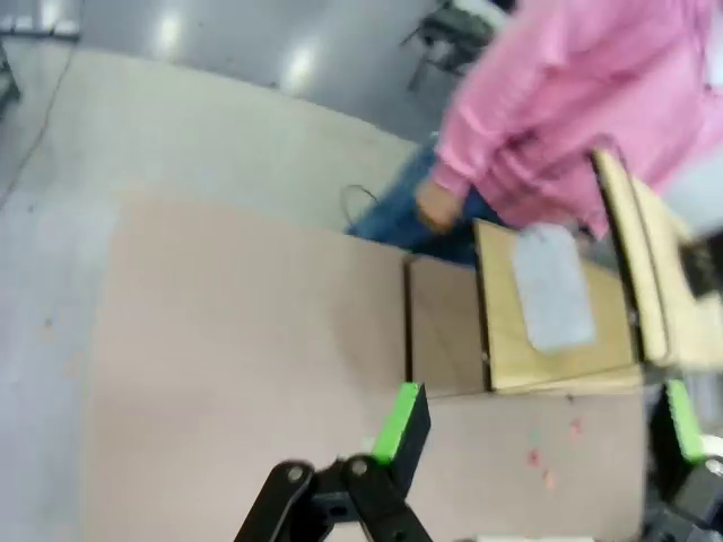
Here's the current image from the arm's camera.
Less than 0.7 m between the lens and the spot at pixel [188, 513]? yes
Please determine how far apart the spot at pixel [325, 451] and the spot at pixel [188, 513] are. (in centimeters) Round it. 20 cm
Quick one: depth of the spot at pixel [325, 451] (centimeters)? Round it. 49 cm
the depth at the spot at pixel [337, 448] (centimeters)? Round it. 51 cm
